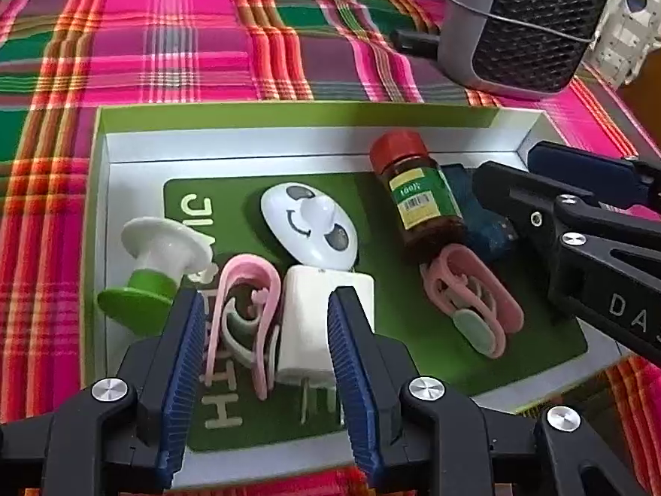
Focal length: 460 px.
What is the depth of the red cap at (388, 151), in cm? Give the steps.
Physical span ≈ 2.6 cm
Edge pixels: (370, 158), (423, 139)
Span in pixels = √((423 − 370)² + (158 − 139)²) = 56 px
Distance from the camera = focal length × physical span ÷ span in pixels = 460 × 2.6 ÷ 56 = 21.4 cm
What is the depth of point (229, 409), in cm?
14.3
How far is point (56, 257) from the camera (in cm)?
17.3
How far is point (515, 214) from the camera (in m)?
0.142
